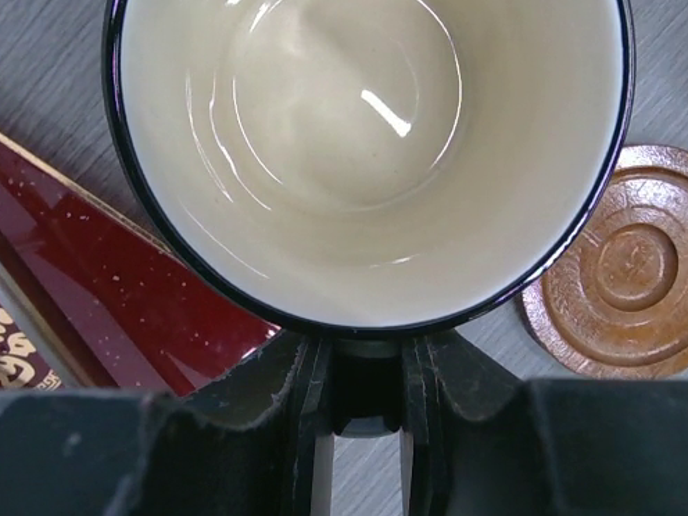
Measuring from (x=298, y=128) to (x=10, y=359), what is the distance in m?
0.195

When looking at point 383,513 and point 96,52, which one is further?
point 383,513

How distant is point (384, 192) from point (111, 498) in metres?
0.094

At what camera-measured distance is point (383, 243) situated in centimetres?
10.9

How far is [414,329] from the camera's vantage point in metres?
0.099

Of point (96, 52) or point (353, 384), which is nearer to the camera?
point (353, 384)

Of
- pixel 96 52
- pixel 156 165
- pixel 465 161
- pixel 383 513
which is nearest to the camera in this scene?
pixel 156 165

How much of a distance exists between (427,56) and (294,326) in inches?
2.57

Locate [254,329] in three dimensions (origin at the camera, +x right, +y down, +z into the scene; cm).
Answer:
(-3.8, 3.1, 24.1)

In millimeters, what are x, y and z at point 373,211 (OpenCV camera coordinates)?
(7, -10, 116)

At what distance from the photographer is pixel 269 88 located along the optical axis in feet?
0.365

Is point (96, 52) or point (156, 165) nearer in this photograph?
point (156, 165)

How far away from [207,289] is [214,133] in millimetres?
144

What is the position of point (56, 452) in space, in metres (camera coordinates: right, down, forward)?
(-0.016, 0.011, 0.033)

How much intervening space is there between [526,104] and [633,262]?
163mm

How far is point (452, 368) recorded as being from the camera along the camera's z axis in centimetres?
8.7

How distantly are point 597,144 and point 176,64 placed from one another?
0.247 feet

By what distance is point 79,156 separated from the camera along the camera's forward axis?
8.95 inches

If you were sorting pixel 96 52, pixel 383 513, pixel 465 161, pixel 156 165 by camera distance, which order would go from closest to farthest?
pixel 156 165 < pixel 465 161 < pixel 96 52 < pixel 383 513

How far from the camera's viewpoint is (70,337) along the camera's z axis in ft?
0.739

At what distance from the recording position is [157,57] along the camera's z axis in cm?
9.1

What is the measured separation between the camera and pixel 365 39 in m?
0.113

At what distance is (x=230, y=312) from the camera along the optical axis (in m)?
0.239
